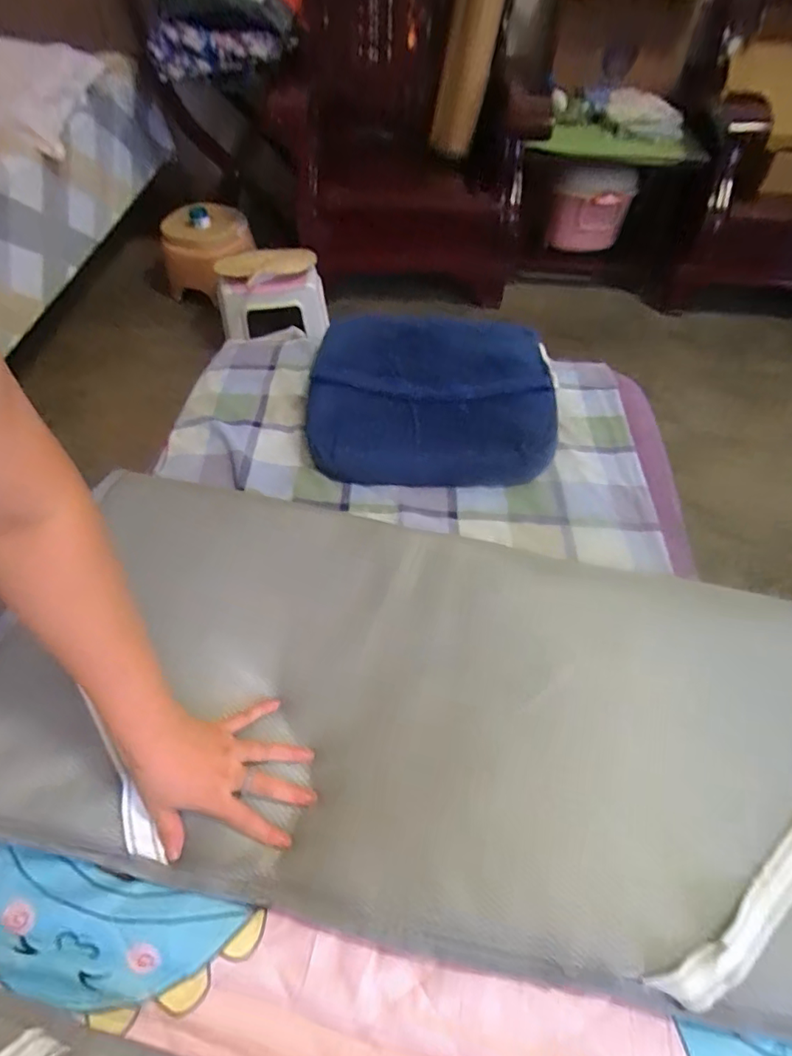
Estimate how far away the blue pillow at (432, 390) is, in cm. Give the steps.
Edges: (305, 403), (556, 403)
Physical size: about 40.9 cm
Size in pixels = 556 - 305 = 251 px
Focal length: about 520 px
Depth = focal length * physical size / size in pixels = 520 * 40.9 / 251 = 84.7 cm
